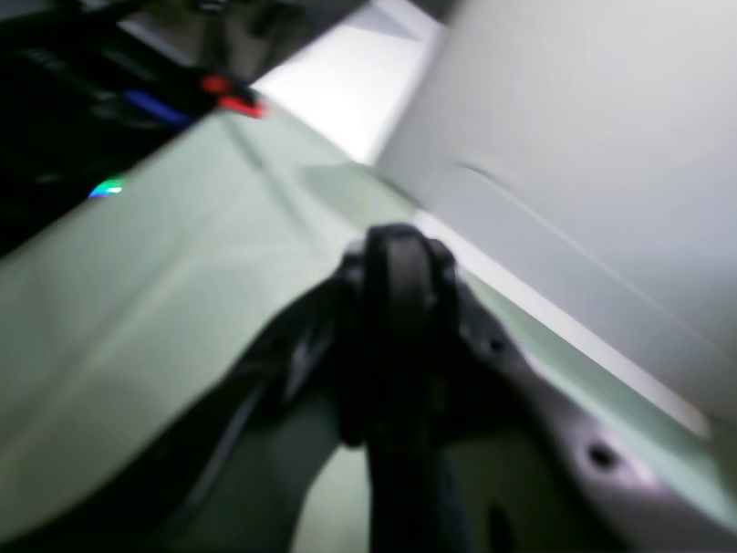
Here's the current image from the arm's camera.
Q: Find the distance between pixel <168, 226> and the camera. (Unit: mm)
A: 510
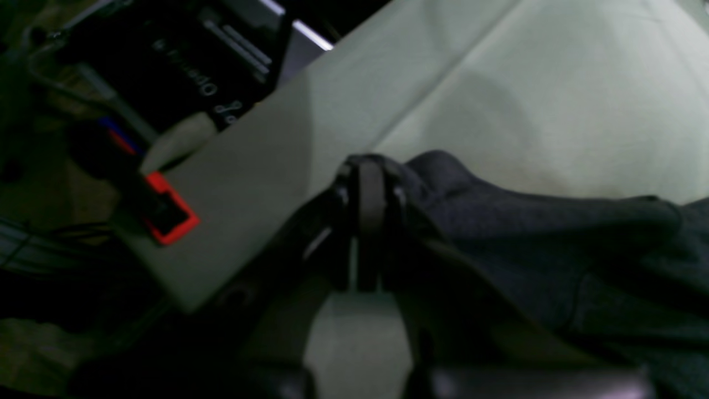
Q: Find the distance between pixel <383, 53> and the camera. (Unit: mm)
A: 295
